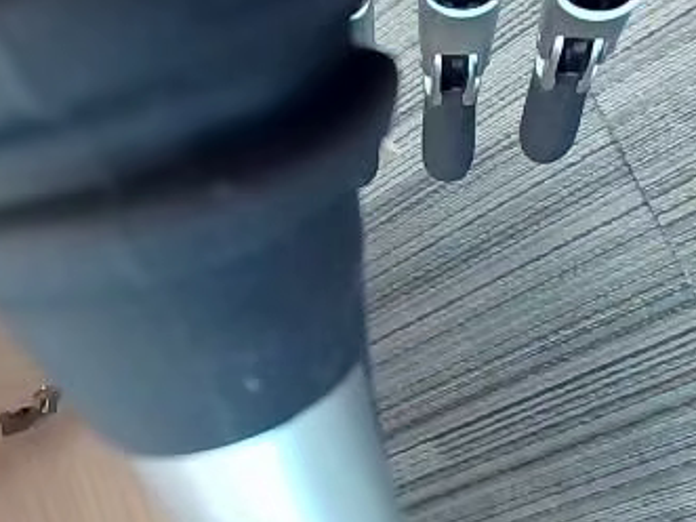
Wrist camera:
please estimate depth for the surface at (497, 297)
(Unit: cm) 61.4
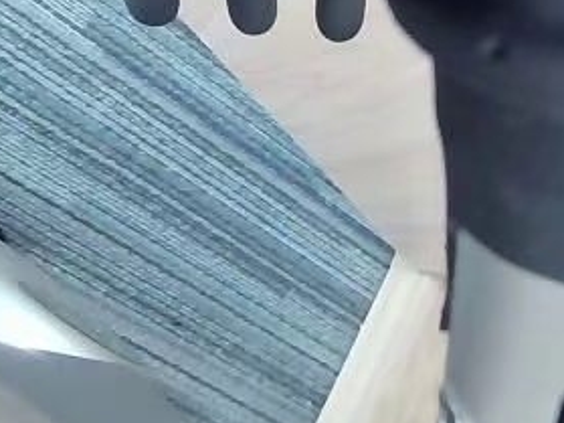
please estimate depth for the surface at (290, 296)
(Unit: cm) 59.4
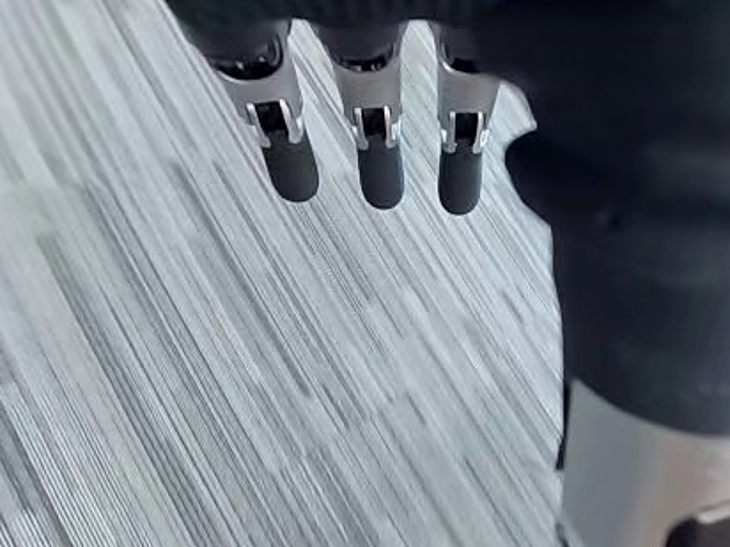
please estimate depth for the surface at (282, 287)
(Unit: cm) 89.1
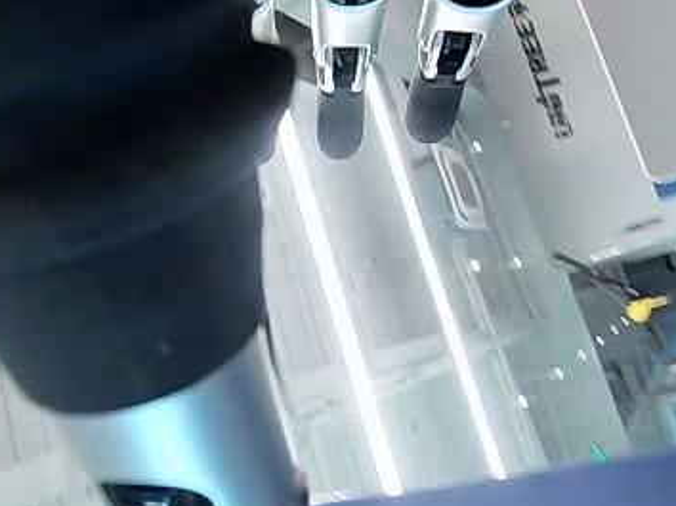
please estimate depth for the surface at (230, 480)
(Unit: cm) 11.9
